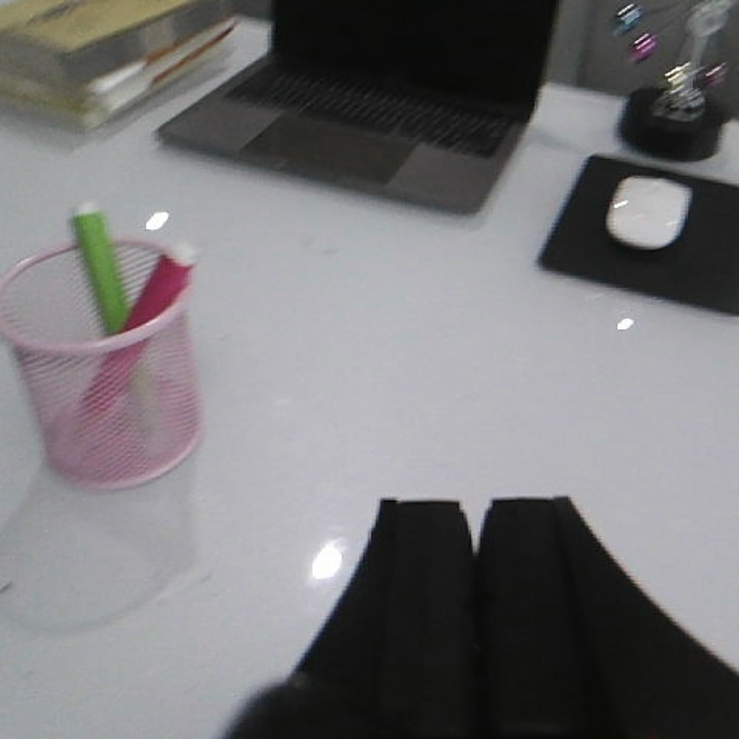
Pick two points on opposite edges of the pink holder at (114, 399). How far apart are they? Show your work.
Real size ≈ 12.6 cm
Edges: (65, 247), (159, 473)
Size in the image = √((159 − 65)² + (473 − 247)²) = 245 px
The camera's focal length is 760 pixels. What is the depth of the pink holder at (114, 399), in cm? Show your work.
Depth = focal length × real size / size in the image = 760 × 12.6 / 245 = 39.1 cm
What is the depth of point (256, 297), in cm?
53.2
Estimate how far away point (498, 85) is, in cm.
77.4
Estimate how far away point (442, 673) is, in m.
0.079
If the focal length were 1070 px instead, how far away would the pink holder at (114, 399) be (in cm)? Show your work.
Depth = focal length × real size / size in the image = 1070 × 12.6 / 245 = 55.0 cm
